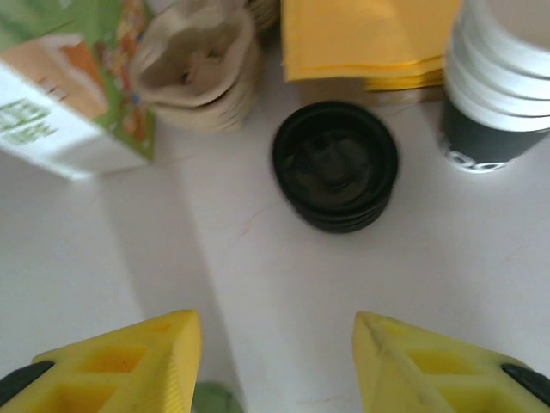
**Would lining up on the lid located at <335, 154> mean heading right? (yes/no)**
Yes.

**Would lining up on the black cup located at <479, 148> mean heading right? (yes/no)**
Yes.

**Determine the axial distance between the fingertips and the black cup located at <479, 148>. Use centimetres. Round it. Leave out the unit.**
16

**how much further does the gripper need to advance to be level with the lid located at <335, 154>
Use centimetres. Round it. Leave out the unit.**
18

